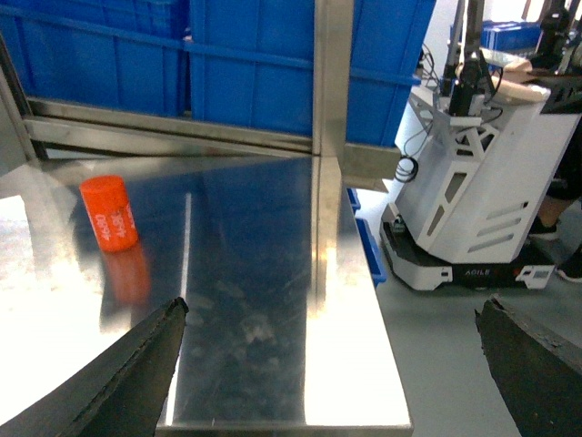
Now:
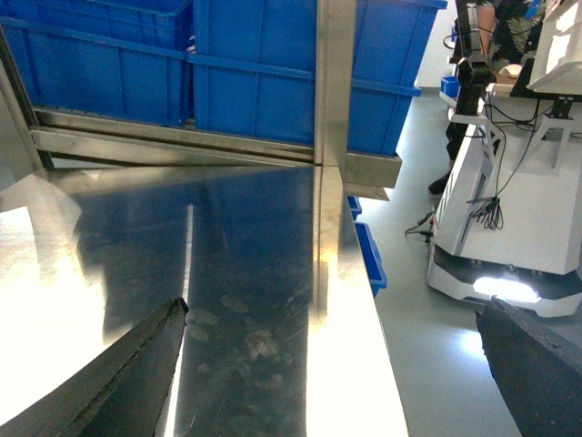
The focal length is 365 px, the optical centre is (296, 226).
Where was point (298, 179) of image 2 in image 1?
[296, 170]
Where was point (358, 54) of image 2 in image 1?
[357, 42]
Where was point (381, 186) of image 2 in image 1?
[380, 177]
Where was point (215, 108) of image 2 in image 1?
[212, 98]
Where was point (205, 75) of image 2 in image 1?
[201, 64]
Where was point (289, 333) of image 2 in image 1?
[286, 318]
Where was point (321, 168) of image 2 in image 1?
[319, 159]
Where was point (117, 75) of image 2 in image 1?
[113, 64]
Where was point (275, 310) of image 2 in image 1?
[272, 295]
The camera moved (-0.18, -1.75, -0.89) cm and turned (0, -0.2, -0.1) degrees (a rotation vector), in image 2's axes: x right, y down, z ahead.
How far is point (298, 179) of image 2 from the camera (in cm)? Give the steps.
Same point in image 1: (296, 170)
Lens distortion: small
Corrected for the turn = (296, 170) rotated by (0, 0.2, 0.1) degrees = (297, 170)
Shift in y = 170 - 179 = -9 px, too small to triangulate
Depth by eye ≈ 70.1 cm
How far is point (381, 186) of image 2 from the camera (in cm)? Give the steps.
Same point in image 1: (380, 177)
Lens distortion: small
Corrected for the turn = (380, 177) rotated by (0, 0.2, 0.1) degrees = (381, 177)
Shift in y = 177 - 186 = -9 px, too small to triangulate
Depth by eye ≈ 82.8 cm
